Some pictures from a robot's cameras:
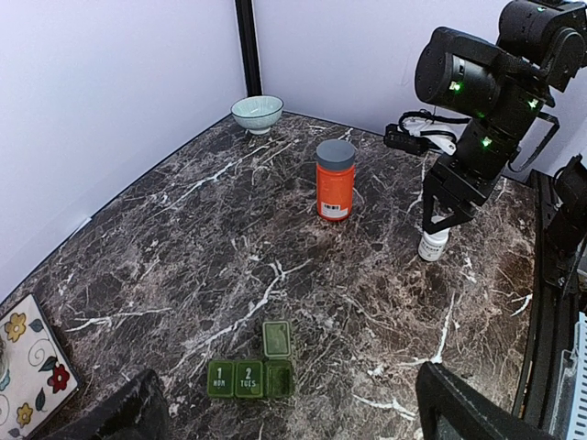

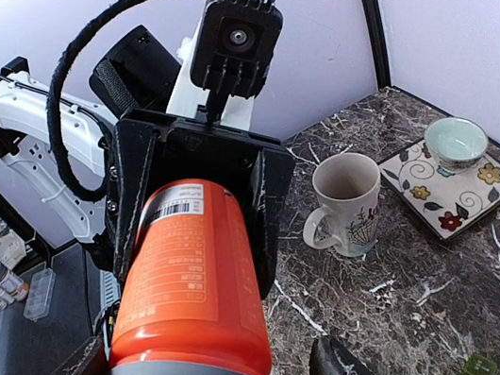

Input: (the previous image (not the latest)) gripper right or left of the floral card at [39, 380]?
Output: right
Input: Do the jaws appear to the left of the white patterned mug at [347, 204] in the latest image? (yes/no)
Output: yes
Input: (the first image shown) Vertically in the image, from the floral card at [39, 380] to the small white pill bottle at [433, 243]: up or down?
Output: up
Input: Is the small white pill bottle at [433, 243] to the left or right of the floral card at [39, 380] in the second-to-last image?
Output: right
